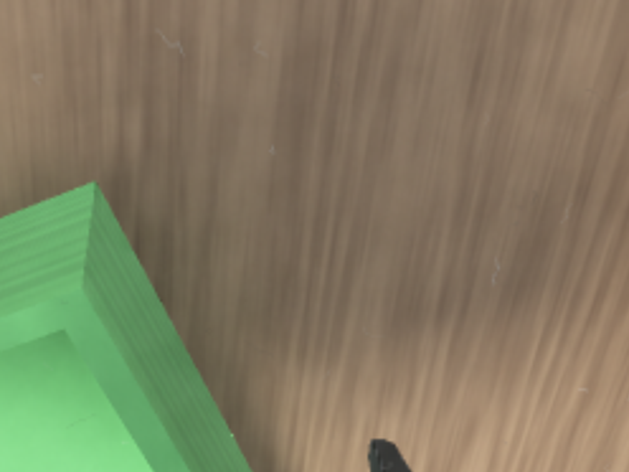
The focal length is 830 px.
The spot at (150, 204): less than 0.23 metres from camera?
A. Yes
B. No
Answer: A
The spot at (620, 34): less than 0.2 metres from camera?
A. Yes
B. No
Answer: A
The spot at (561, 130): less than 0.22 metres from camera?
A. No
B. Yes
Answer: B
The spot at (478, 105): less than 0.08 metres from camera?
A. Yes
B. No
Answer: B
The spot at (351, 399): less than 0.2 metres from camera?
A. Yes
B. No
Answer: A
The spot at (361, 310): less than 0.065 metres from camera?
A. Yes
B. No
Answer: B
